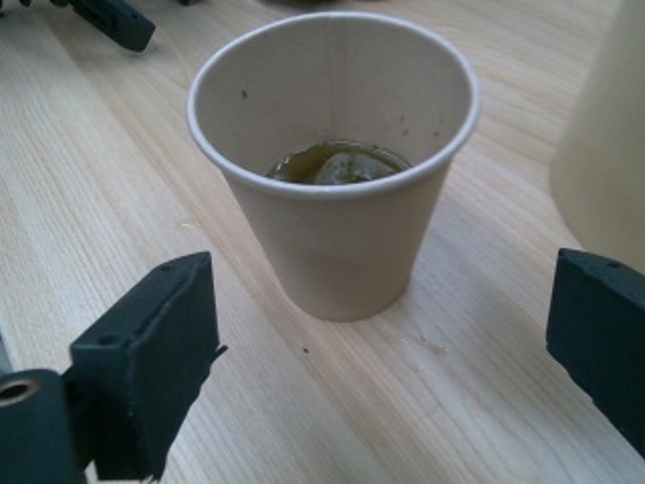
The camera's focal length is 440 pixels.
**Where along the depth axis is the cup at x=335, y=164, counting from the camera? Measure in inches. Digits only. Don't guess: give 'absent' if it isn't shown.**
6.1

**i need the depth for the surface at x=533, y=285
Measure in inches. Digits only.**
6.5

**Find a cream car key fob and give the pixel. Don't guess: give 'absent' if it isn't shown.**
absent

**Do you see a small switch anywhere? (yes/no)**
no

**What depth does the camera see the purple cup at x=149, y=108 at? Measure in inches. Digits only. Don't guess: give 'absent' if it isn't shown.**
absent

